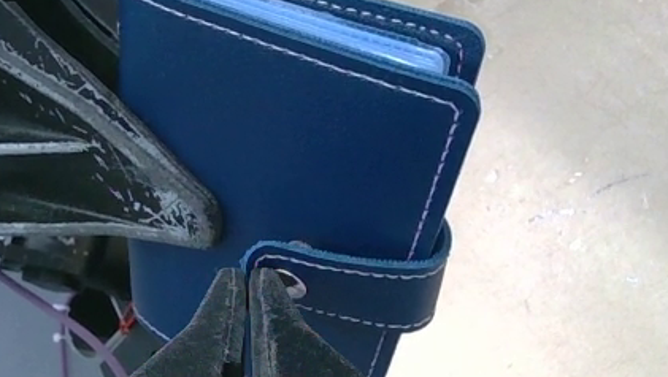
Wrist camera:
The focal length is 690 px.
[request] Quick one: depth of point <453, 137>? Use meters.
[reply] It's roughly 0.120 m from the lens.
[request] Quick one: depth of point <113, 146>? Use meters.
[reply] It's roughly 0.149 m from the lens.
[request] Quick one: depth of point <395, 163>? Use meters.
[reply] It's roughly 0.127 m from the lens.
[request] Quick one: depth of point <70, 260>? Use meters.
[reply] It's roughly 0.499 m from the lens.
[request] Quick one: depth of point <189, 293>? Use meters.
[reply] It's roughly 0.172 m from the lens.
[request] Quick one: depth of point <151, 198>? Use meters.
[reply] It's roughly 0.152 m from the lens.
